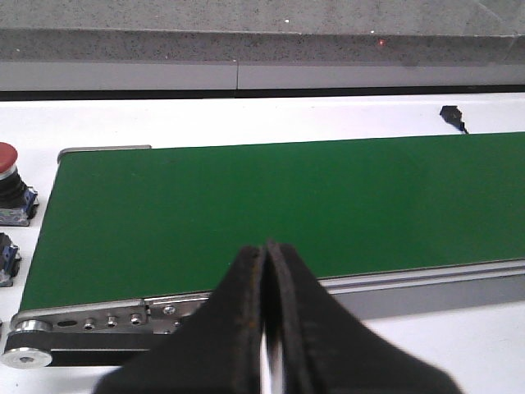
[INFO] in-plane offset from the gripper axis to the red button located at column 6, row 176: left: 21.3 cm; down: 4.6 cm
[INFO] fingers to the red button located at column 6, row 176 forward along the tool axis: 23.0 cm
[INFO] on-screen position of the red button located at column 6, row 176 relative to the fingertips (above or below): above
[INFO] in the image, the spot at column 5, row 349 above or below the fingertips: below
